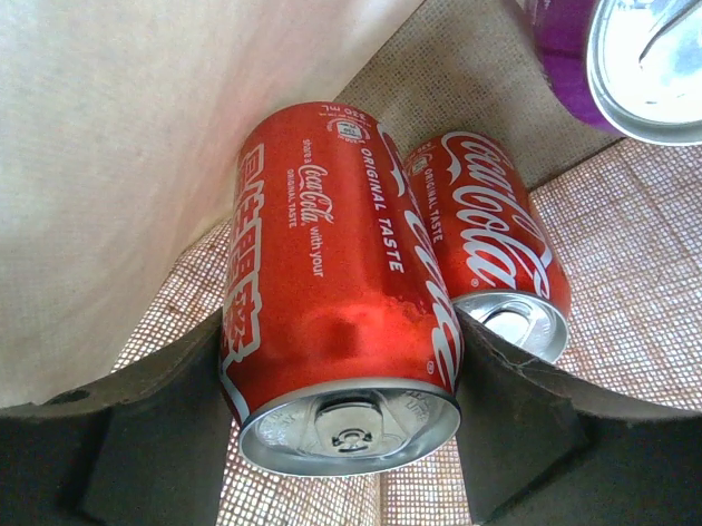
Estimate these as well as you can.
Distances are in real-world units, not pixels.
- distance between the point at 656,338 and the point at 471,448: 0.125 m.
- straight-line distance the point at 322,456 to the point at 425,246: 0.059 m.
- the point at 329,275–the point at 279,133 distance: 0.062 m.
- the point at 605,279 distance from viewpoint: 0.198 m.
